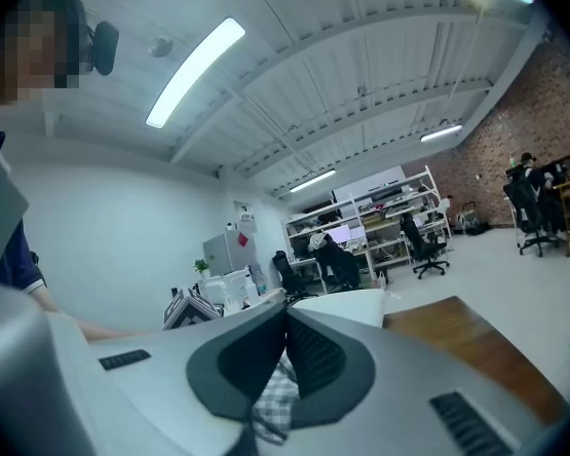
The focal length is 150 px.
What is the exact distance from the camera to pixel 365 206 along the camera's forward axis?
10.895ft

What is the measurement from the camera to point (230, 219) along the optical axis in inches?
96.60

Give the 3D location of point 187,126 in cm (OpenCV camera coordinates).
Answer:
(-124.1, -130.0, 158.2)

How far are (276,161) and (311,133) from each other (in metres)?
0.803

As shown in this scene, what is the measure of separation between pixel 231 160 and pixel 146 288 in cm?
234.4

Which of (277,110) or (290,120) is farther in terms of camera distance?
(290,120)

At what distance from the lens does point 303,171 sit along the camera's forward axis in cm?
368.7

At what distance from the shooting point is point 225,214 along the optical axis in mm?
2521

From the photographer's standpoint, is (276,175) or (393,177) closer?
(276,175)

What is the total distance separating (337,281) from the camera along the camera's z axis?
2.204 metres

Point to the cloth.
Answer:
(276, 407)

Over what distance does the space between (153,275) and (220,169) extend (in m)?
2.101

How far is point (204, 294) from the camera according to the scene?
123.8 centimetres

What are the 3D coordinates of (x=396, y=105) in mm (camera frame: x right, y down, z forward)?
(1749, -1939, 1732)

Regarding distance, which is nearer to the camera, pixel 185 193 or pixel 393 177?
pixel 185 193

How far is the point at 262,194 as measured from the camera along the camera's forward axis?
3.894 m

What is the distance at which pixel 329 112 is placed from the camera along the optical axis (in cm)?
196.8

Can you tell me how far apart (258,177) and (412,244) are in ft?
10.944
